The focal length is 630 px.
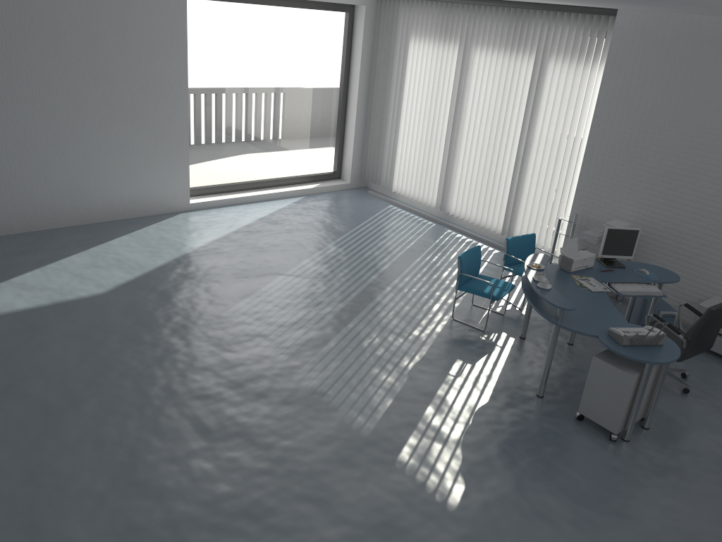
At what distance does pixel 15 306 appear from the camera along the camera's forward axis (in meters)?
6.05

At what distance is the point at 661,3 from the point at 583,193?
3.12 meters

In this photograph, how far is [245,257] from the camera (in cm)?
768

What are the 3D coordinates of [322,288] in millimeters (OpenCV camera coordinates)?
(-434, 203, 7062)

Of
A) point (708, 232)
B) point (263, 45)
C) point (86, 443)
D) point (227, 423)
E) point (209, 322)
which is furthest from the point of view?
point (263, 45)

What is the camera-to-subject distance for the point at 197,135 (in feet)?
30.0

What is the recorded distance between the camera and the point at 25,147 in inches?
293

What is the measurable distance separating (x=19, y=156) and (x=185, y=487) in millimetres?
5233

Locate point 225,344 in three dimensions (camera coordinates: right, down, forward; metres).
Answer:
(-1.24, 0.68, 5.76)

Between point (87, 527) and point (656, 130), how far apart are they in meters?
6.59

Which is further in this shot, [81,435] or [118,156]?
[118,156]

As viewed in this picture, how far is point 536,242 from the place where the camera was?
338 inches

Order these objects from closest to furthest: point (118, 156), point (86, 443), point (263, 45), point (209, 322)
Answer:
point (86, 443) < point (209, 322) < point (118, 156) < point (263, 45)

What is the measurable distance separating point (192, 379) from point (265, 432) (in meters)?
0.94

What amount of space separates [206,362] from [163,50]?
15.2 ft

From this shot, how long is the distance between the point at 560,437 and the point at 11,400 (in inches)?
167

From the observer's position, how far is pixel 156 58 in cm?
804

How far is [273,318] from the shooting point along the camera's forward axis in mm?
6307

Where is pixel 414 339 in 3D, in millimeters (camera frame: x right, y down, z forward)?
(534, 673, 6187)

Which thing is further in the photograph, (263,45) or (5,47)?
(263,45)

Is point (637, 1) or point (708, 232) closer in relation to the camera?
point (637, 1)

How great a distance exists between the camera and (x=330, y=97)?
1041 cm

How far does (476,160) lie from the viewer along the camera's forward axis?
9.01 metres
